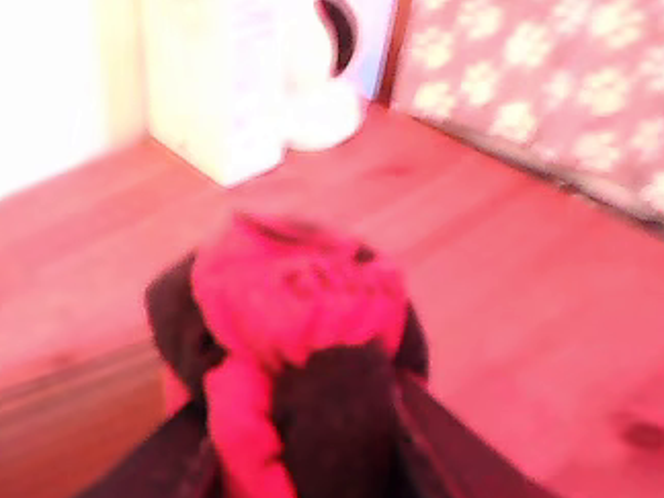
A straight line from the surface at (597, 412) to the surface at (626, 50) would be 26.8 cm long.
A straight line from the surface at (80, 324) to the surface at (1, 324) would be 4.1 cm long.
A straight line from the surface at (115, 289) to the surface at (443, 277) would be 18.1 cm long.
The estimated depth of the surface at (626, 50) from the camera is 61.4 cm.
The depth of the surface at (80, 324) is 47.8 cm.
